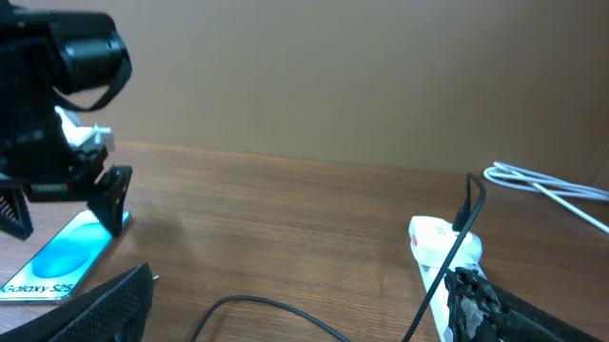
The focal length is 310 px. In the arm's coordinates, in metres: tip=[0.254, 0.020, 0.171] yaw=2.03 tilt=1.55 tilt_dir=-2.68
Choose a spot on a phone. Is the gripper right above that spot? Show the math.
Phone: pixel (52, 264)
Going straight down, the gripper lands: below the picture
Offset right in the picture ≈ -0.254 m
Offset up in the picture ≈ 0.177 m
Picture right, in the arm's axes = (cos(yaw), sin(yaw)) = (cos(2.03), sin(2.03)) = (-0.443, 0.896)
Picture up, in the arm's axes = (-sin(yaw), cos(yaw)) = (-0.896, -0.443)
Move = offset right × picture right + offset up × picture up = -0.254 × (-0.443, 0.896) + 0.177 × (-0.896, -0.443) = (-0.046, -0.306) m
Target = tip + move = (0.254, 0.020) + (-0.046, -0.306) = (0.208, -0.286) m
Distance to move = √((-0.046)² + (-0.306)²) = 0.309 m
Lined up (within 0.02 m)? 0.309 ≥ 0.02, so no
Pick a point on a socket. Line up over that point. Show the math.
Socket: pixel (433, 249)
Going straight down, the gripper lands: below the picture
Offset right in the picture ≈ 0.150 m
Offset up in the picture ≈ 0.190 m
Picture right, in the arm's axes = (cos(yaw), sin(yaw)) = (cos(2.03), sin(2.03)) = (-0.443, 0.896)
Picture up, in the arm's axes = (-sin(yaw), cos(yaw)) = (-0.896, -0.443)
Move = offset right × picture right + offset up × picture up = 0.150 × (-0.443, 0.896) + 0.190 × (-0.896, -0.443) = (-0.237, 0.050) m
Target = tip + move = (0.254, 0.020) + (-0.237, 0.050) = (0.017, 0.070) m
Distance to move = √((-0.237)² + 0.050²) = 0.242 m
Already lined up (within 0.02 m)? 0.242 ≥ 0.02, so no
